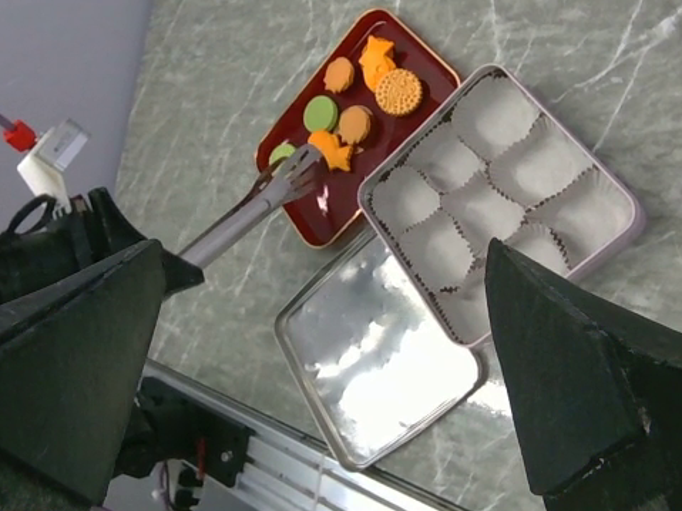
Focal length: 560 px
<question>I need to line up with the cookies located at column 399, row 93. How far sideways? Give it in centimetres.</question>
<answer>Right: 6.2 cm.</answer>
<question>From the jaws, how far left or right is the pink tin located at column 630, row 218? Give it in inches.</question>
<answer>Right: 9.1 in.</answer>
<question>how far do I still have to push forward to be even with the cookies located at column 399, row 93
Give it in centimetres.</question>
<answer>35.6 cm.</answer>
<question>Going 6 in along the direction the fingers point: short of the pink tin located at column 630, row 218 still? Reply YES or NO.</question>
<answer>YES.</answer>
